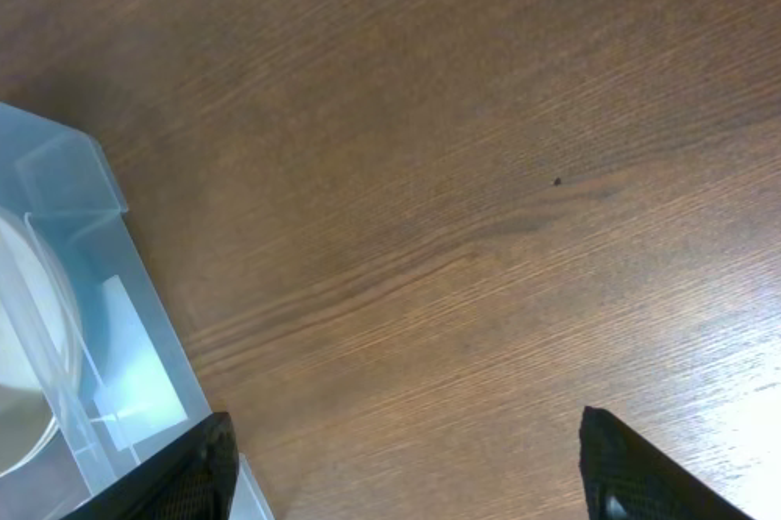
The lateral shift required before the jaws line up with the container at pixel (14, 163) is 22.9cm left.
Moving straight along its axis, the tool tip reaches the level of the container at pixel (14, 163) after 22.1cm.
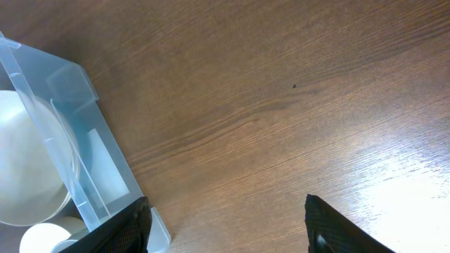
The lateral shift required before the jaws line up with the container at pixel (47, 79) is 23.0cm left.
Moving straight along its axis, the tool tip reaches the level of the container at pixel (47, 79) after 21.9cm.
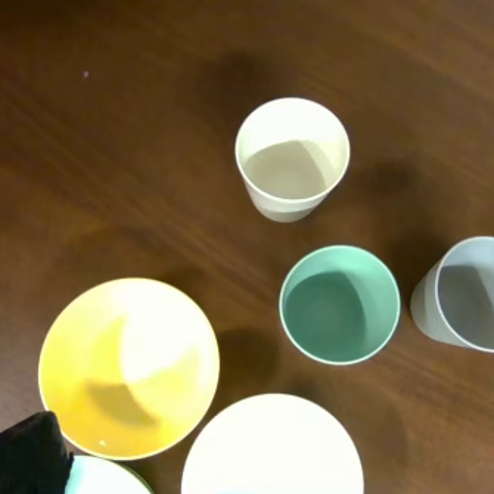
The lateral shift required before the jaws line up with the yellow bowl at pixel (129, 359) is 13.0cm left.
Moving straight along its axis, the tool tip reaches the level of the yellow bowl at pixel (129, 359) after 22.7cm.
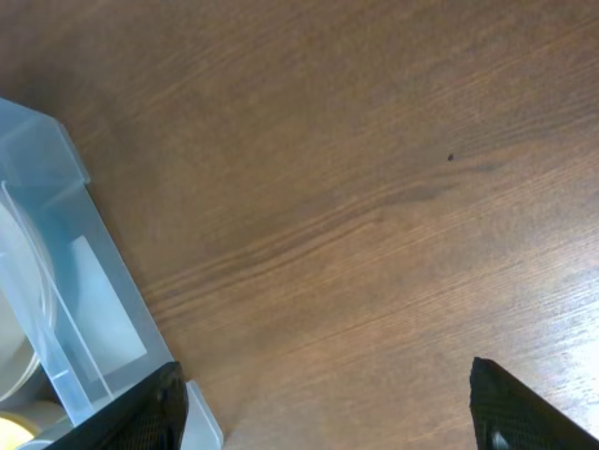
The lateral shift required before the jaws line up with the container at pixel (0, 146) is 23.0cm left.
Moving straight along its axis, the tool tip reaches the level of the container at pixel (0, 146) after 22.3cm.
